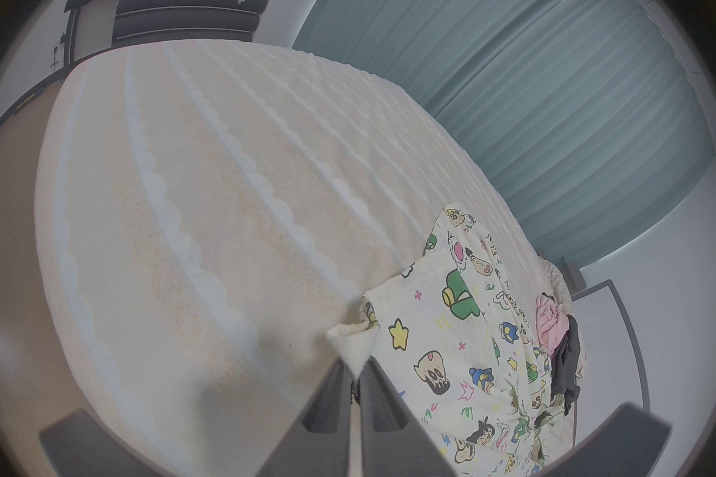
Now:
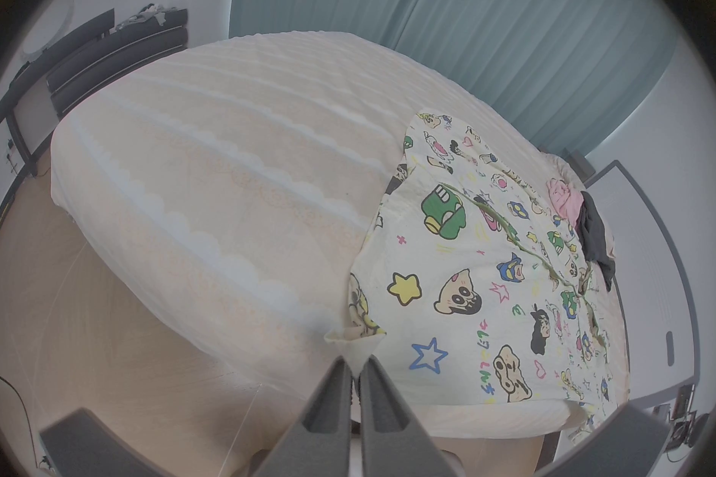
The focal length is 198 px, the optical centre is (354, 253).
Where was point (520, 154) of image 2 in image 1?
[521, 264]
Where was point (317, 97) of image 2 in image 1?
[324, 159]
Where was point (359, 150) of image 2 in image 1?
[339, 262]
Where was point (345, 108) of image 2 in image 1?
[351, 186]
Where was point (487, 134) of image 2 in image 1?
[496, 239]
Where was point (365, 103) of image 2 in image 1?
[378, 183]
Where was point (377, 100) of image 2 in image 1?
[393, 181]
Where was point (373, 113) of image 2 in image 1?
[382, 201]
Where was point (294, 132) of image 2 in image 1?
[266, 213]
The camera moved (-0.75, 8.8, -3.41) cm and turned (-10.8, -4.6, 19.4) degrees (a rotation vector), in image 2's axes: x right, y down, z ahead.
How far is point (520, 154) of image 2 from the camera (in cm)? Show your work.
Match in image 1: (521, 264)
Lens distortion: too large to triangulate
Depth by eye ≈ 51.1 cm
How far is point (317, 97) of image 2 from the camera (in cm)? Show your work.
Match in image 1: (324, 159)
Lens distortion: too large to triangulate
Depth by eye ≈ 23.1 cm
